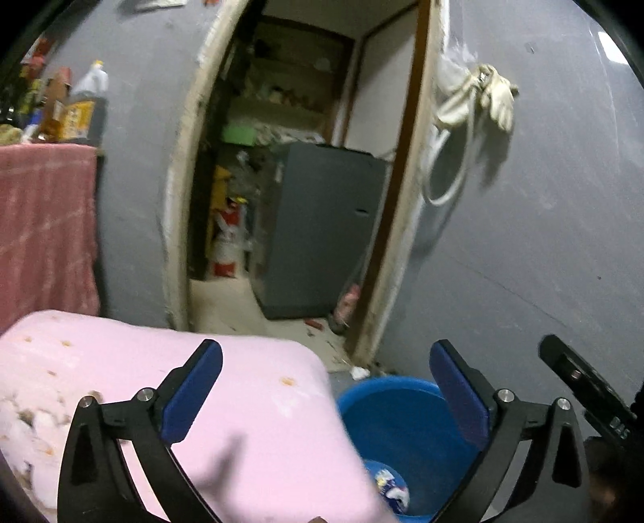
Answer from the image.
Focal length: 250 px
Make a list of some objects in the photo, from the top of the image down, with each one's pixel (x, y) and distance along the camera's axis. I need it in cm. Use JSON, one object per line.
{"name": "white glove", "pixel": [455, 111], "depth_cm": 54.6}
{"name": "white hose", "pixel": [459, 180], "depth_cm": 65.7}
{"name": "dark gray washing machine", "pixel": [318, 206], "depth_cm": 104.4}
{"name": "blue plastic tub", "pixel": [406, 425], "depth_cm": 39.1}

